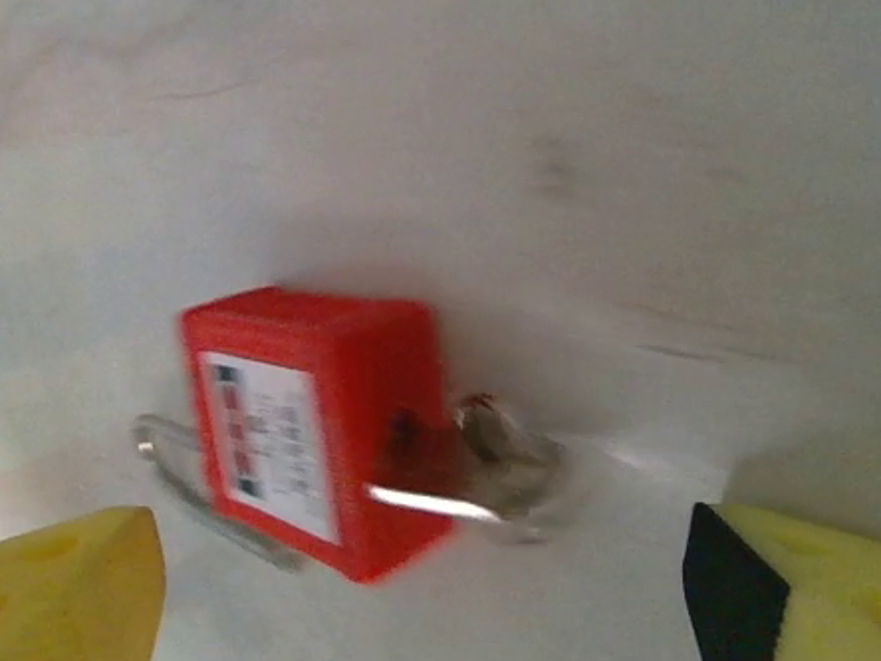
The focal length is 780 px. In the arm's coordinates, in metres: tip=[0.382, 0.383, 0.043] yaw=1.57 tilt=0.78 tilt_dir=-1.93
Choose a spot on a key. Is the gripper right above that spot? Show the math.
Key: pixel (501, 459)
Going straight down, the gripper lands at: (511, 492)
Gap right in the picture ≈ -0.004 m
Gap up in the picture ≈ 0.002 m
Picture right, in the arm's axes = (cos(yaw), sin(yaw)) = (cos(1.57), sin(1.57)) = (0.001, 1.000)
Picture up, in the arm's axes = (-sin(yaw), cos(yaw)) = (-1.000, 0.001)
Move = gap right · picture right + gap up · picture up = -0.004 · (0.001, 1.000) + 0.002 · (-1.000, 0.001) = (-0.002, -0.004) m
Target = tip + move = (0.382, 0.383) + (-0.002, -0.004) = (0.380, 0.379) m
Length of the move = √((-0.002)² + (-0.004)²) = 0.004 m
Lined up (within 0.02 m)? 0.004 < 0.02, so yes
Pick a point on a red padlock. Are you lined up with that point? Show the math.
Red padlock: pixel (306, 419)
Going straight down, the gripper lands at: (511, 492)
Gap right in the picture ≈ -0.027 m
Gap up in the picture ≈ 0.007 m
Picture right, in the arm's axes = (cos(yaw), sin(yaw)) = (cos(1.57), sin(1.57)) = (0.001, 1.000)
Picture up, in the arm's axes = (-sin(yaw), cos(yaw)) = (-1.000, 0.001)
Move = gap right · picture right + gap up · picture up = -0.027 · (0.001, 1.000) + 0.007 · (-1.000, 0.001) = (-0.007, -0.027) m
Target = tip + move = (0.382, 0.383) + (-0.007, -0.027) = (0.375, 0.356) m
Length of the move = √((-0.007)² + (-0.027)²) = 0.028 m
Lined up (within 0.02 m)? 0.028 ≥ 0.02, so no
